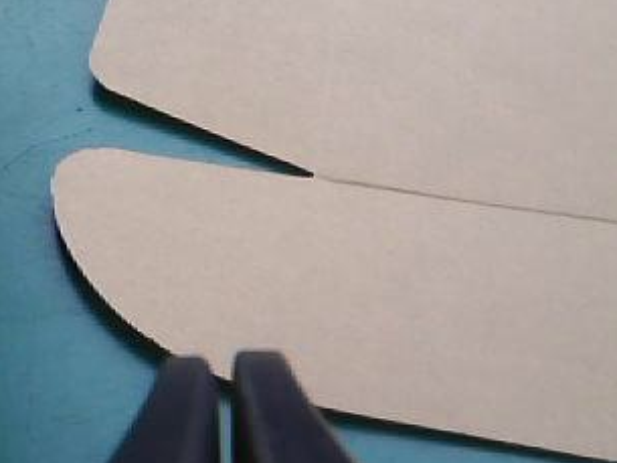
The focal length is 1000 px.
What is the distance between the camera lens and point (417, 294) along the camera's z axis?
351 millimetres

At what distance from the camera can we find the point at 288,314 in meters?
0.34

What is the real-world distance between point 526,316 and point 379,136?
0.314ft

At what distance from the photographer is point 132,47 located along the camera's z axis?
422 millimetres

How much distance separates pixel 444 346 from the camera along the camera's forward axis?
1.110 feet

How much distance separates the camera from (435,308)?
34.8 centimetres

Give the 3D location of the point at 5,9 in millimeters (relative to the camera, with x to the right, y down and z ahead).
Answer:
(-135, -99, 430)

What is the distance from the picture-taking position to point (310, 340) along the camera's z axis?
1.090 ft

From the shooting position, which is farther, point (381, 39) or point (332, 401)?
point (381, 39)

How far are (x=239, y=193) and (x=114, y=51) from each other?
0.320 ft

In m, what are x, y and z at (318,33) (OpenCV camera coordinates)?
(0.005, -0.089, 0.443)

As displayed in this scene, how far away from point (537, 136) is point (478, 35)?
6.6 cm

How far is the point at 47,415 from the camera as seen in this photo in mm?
302

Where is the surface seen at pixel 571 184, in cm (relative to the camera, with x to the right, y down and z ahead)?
(10.0, -1.8, 39.7)

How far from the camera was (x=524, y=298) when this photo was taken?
1.170 ft

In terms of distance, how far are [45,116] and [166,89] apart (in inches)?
2.03

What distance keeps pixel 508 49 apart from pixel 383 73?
0.201ft

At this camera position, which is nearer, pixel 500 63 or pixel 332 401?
pixel 332 401

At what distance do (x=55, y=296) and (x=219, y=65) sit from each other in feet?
0.45

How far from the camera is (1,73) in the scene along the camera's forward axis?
401 mm
